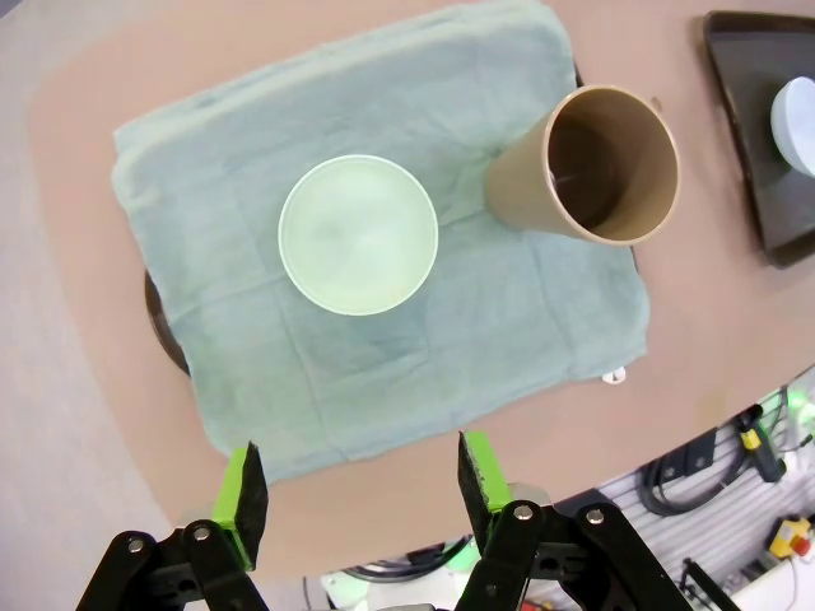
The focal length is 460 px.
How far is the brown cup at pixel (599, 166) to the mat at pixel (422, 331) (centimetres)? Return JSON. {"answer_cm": 19.4}
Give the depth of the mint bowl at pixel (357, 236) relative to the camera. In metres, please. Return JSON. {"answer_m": 0.355}
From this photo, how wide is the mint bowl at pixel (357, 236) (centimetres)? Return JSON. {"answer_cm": 11.6}
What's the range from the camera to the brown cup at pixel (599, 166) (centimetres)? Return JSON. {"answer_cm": 29.8}
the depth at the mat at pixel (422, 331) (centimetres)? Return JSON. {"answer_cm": 38.6}
